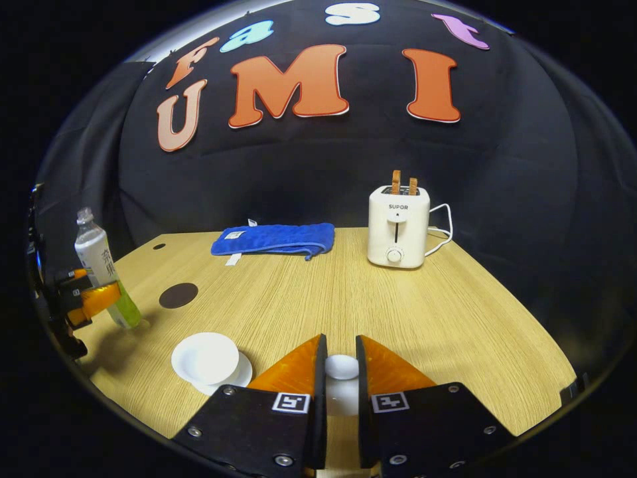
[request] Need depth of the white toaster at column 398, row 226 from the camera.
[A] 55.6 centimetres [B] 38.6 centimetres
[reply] B
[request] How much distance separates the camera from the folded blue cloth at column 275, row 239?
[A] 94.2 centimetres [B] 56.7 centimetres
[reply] B
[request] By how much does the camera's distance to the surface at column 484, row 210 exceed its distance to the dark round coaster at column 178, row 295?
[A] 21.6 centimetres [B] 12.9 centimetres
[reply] B
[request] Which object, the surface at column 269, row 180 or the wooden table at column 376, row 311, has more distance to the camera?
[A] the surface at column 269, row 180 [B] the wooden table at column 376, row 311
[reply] A
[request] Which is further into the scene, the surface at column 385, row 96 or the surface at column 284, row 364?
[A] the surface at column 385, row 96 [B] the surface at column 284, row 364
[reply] A
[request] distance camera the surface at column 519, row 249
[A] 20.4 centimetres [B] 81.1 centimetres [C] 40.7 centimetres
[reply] C
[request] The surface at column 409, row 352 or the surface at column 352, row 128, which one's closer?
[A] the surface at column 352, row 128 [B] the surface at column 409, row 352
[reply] B
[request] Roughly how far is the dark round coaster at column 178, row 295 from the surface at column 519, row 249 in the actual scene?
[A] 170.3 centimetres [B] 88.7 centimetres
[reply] B
